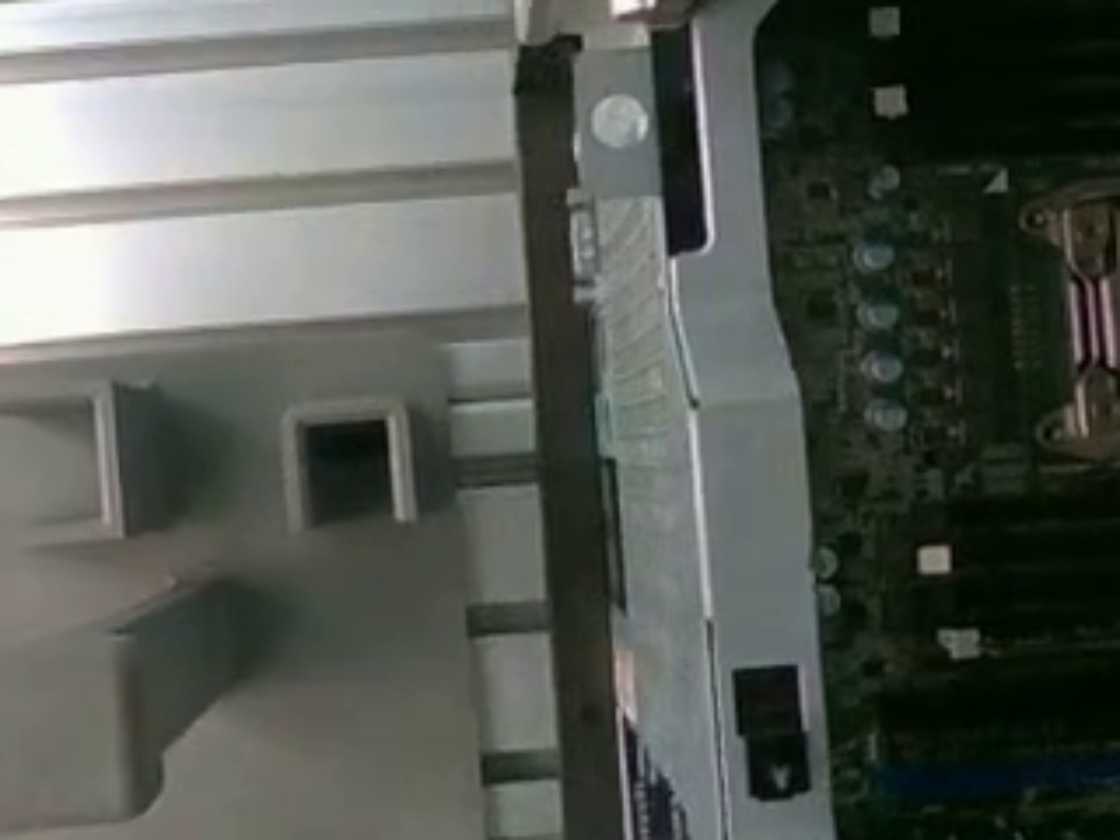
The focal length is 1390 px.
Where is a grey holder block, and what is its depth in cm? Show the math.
Location: (75, 719)
Opposite edges: (80, 635), (142, 813)
Size in pixels = sqrt((142 - 80)^2 + (813 - 635)^2) = 188 px
Real size ≈ 3.1 cm
Depth = focal length * real size / size in pixels = 1390 * 3.1 / 188 = 22.9 cm
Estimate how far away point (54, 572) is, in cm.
36.4
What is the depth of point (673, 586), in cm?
23.9
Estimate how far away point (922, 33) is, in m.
0.362
